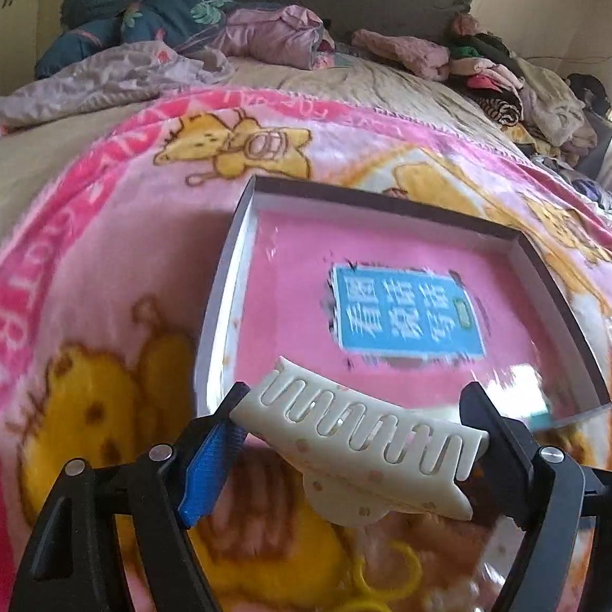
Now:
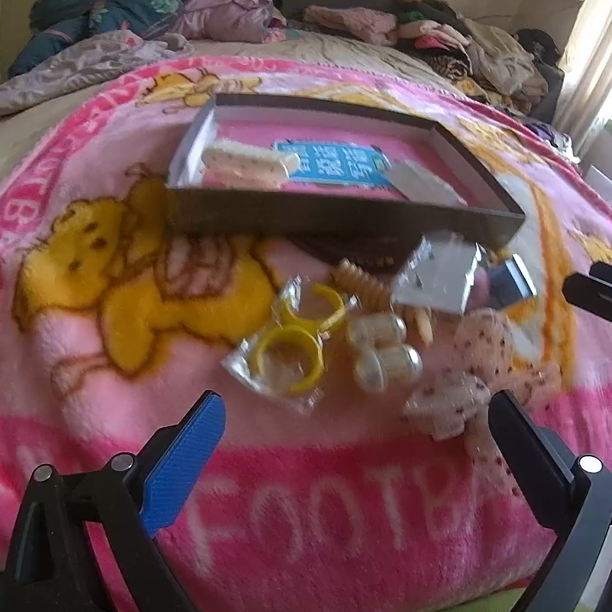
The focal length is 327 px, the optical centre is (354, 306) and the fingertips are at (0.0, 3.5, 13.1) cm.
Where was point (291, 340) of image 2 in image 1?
[365, 611]
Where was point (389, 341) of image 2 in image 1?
out of view
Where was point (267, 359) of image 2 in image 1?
out of view
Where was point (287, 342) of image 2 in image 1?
out of view
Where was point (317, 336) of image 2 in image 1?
[391, 607]
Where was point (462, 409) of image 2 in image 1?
out of view
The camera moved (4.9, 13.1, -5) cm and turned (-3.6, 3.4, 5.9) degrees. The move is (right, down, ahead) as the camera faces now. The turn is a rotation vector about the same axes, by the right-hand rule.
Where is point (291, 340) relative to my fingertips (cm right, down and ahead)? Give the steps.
In image 1: (365, 611)
Lens distortion: too large to triangulate
Depth by eye ≈ 17.2 cm
Right of the camera = (x - centre x) × depth / focal length = (291 - 354) × 17.2 / 327 = -3.3 cm
Down from the camera = (y - centre y) × depth / focal length = (340 - 306) × 17.2 / 327 = 1.8 cm
Offset = (right, down, depth) - fingertips = (-3.3, 1.8, 17.2) - (0.0, 3.5, 13.1) = (-3.3, -1.7, 4.1) cm
Between the fingers? no
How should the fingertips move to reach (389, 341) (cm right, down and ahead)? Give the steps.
In image 1: out of view, so can't triangulate
Depth by eye ≈ 17.5 cm
Right of the camera = (x - centre x) × depth / focal length = (389 - 354) × 17.5 / 327 = 1.9 cm
Down from the camera = (y - centre y) × depth / focal length = (341 - 306) × 17.5 / 327 = 1.9 cm
Offset = (right, down, depth) - fingertips = (1.9, 1.9, 17.5) - (0.0, 3.5, 13.1) = (1.9, -1.6, 4.4) cm
Between the fingers? no
